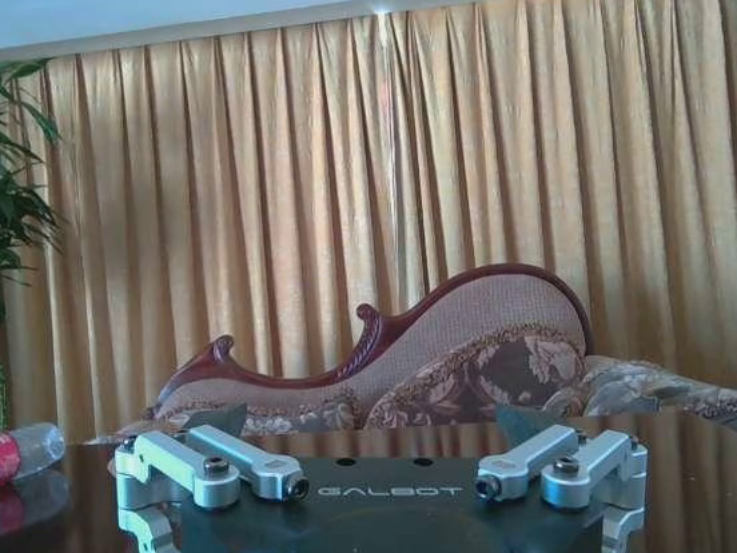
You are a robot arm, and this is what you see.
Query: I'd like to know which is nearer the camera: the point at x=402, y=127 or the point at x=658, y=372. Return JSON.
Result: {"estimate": "point at x=658, y=372"}
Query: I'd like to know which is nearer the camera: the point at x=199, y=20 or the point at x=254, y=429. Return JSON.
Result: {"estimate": "point at x=254, y=429"}
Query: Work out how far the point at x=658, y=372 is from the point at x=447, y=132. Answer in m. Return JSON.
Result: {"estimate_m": 1.51}
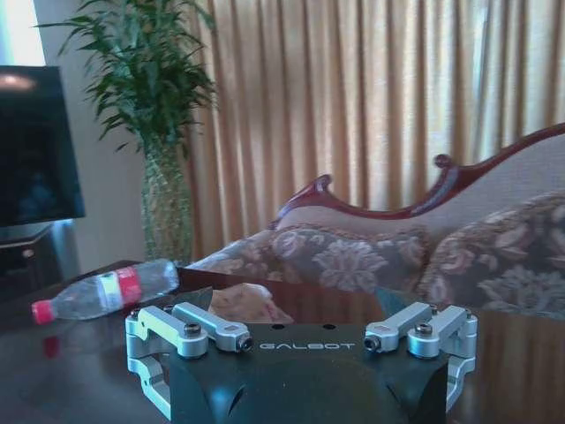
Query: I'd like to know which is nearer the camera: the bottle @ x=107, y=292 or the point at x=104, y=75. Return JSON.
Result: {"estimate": "bottle @ x=107, y=292"}
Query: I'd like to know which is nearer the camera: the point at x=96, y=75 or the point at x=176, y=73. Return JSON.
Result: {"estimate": "point at x=176, y=73"}
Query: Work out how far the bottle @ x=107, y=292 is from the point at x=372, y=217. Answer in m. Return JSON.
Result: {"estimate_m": 1.37}
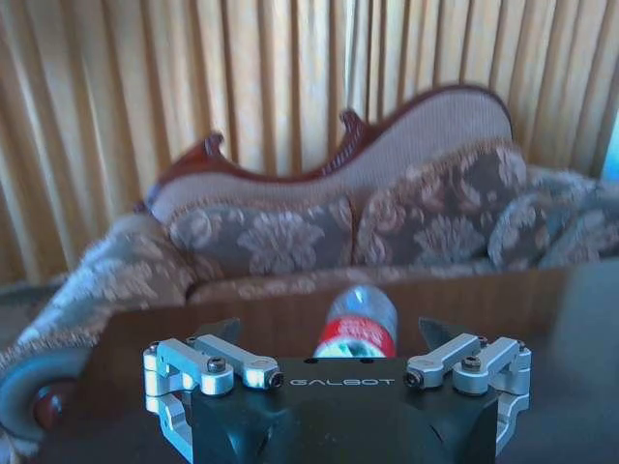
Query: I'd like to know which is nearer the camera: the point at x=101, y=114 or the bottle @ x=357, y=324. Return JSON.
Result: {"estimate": "bottle @ x=357, y=324"}
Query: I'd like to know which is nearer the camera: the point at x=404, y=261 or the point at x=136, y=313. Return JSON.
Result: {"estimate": "point at x=136, y=313"}
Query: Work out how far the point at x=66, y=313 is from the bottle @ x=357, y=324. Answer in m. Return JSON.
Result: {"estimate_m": 0.74}
